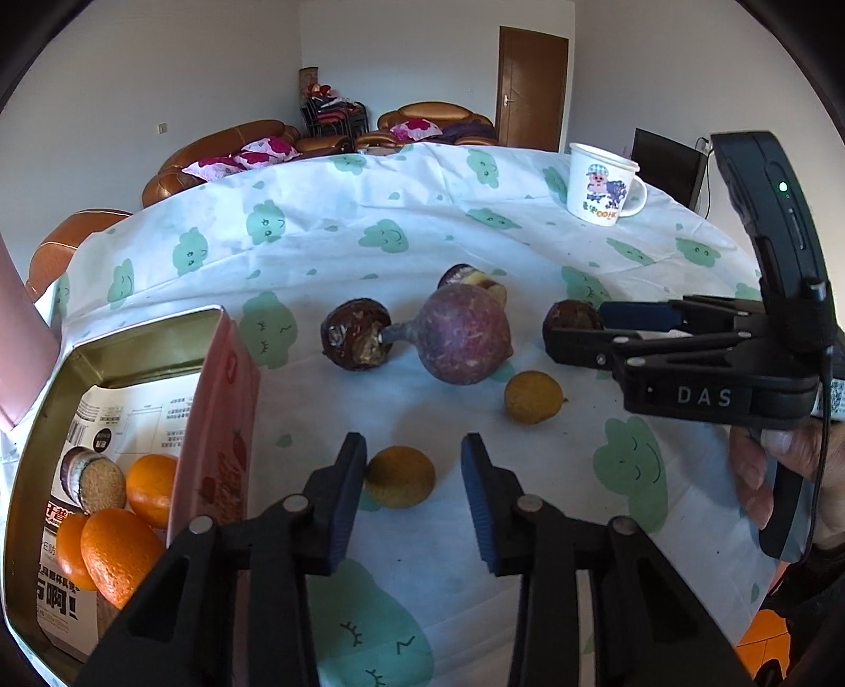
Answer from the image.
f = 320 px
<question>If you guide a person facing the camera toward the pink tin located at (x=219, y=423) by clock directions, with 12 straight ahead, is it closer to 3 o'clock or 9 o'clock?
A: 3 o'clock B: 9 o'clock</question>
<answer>A</answer>
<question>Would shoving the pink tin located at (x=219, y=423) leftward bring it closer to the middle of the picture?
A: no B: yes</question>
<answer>A</answer>
